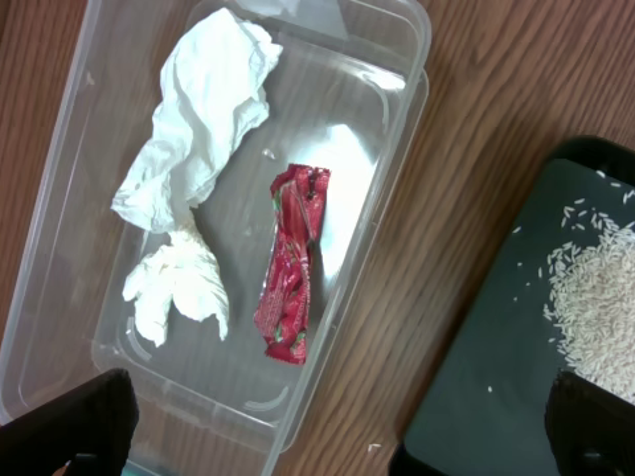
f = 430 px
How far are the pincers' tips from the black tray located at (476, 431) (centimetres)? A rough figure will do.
around 27 centimeters

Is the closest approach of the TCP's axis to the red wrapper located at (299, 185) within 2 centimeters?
no

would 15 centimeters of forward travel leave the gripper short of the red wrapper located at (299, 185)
yes

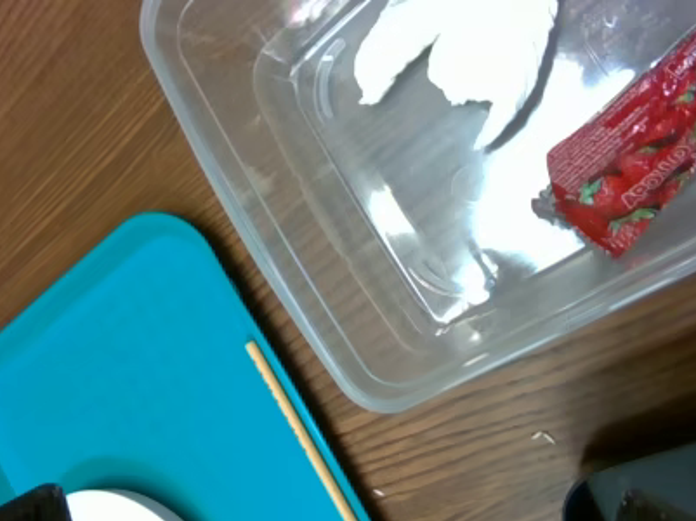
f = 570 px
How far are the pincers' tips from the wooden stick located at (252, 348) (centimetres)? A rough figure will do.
around 24 centimeters

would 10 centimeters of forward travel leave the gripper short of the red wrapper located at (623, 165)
yes

